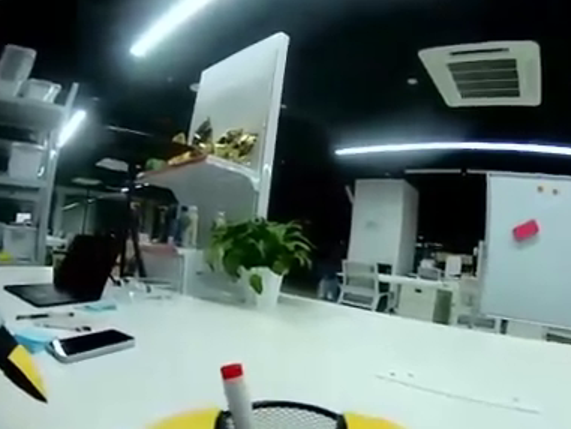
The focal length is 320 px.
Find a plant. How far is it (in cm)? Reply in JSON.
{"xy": [260, 242], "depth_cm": 100.3}
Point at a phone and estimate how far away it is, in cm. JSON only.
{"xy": [93, 344], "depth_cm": 45.2}
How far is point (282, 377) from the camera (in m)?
0.48
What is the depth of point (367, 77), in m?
2.58
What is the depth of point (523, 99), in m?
1.88
